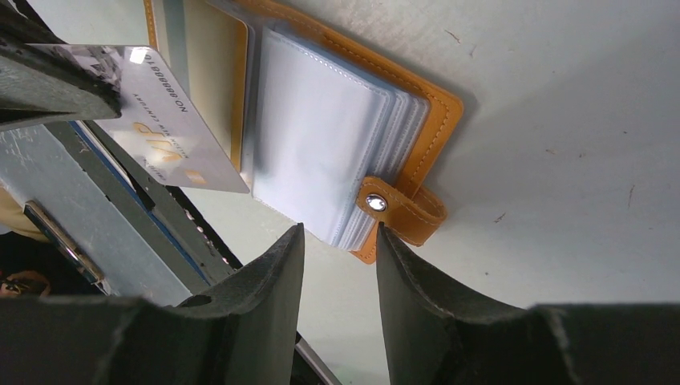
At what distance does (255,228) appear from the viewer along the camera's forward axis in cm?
23.7

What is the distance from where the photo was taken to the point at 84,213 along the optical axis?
0.430 m

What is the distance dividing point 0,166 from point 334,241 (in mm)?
634

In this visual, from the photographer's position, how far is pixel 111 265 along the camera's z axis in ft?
1.665

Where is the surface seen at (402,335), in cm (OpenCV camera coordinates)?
(1.4, 3.5, 8.3)

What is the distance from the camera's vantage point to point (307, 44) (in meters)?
0.127

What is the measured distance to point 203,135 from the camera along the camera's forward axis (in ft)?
0.448

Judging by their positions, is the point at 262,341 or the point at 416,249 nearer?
the point at 262,341

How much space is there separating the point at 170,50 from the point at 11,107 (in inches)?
2.59

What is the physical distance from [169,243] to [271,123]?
0.765 ft

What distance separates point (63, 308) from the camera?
32 mm

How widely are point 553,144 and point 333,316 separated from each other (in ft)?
0.618

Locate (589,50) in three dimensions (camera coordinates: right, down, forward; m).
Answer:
(0.067, -0.039, 0.093)

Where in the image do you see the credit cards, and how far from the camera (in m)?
(172, 128), 0.136 m

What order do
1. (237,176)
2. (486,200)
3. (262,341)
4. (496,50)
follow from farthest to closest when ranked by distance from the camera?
1. (237,176)
2. (486,200)
3. (496,50)
4. (262,341)

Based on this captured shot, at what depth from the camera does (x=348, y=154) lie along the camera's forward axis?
136 millimetres

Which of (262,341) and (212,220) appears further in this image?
(212,220)

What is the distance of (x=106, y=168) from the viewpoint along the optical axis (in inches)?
12.03
